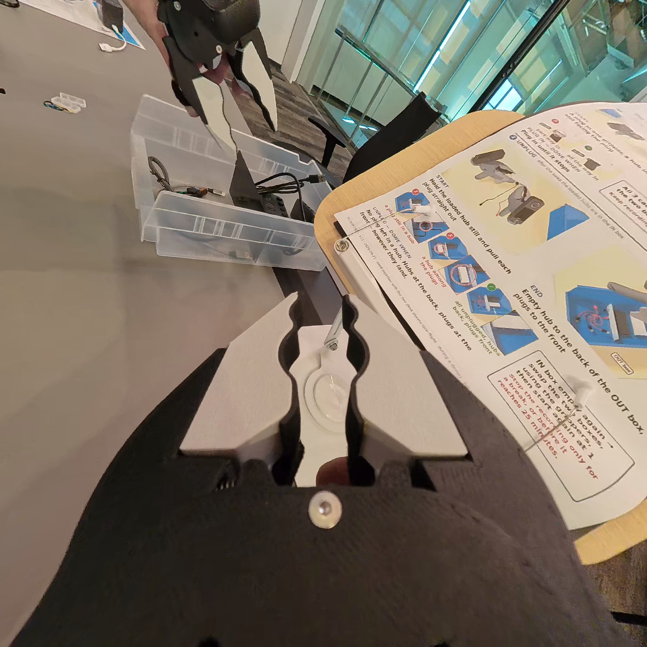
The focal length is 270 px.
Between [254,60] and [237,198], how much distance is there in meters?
0.202

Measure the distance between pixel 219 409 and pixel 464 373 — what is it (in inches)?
6.91

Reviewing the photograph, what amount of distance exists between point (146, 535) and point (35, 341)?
0.964ft

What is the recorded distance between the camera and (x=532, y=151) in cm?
24.8

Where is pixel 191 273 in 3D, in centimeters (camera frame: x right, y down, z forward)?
(-17.6, -6.7, 36.3)

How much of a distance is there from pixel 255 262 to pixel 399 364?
37.8cm

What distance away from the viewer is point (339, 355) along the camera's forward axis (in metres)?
0.401

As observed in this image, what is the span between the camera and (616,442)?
0.174 m

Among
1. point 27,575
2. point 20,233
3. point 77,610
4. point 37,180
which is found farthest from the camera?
point 37,180

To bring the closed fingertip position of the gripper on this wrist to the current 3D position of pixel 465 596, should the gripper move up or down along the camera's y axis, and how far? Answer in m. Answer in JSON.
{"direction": "down", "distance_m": 0.055}

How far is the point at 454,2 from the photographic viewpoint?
4.391 meters

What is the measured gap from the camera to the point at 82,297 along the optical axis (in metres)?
0.277

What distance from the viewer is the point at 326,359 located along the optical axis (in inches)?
15.05

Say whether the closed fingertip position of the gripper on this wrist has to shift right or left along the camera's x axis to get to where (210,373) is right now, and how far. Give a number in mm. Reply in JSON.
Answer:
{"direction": "left", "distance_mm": 35}

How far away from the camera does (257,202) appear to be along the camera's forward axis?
0.412 m

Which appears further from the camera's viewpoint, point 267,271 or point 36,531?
point 267,271

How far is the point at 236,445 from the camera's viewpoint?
64 mm

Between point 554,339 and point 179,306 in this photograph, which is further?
point 179,306

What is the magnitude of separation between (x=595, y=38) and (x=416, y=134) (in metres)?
5.080

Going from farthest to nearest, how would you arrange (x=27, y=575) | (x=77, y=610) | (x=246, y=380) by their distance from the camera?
1. (x=27, y=575)
2. (x=246, y=380)
3. (x=77, y=610)

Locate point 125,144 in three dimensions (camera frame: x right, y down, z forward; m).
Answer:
(-0.322, -0.292, 0.442)

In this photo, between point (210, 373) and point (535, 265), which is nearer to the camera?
point (210, 373)

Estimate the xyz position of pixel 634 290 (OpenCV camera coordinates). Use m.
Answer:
(0.228, -0.024, 0.199)

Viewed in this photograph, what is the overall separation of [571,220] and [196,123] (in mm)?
487

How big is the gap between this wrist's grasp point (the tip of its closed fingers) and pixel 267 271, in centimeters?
30.8

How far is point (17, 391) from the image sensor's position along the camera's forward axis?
21.4 cm

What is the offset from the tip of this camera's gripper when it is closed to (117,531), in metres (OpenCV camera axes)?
(-0.038, 0.053, -0.103)
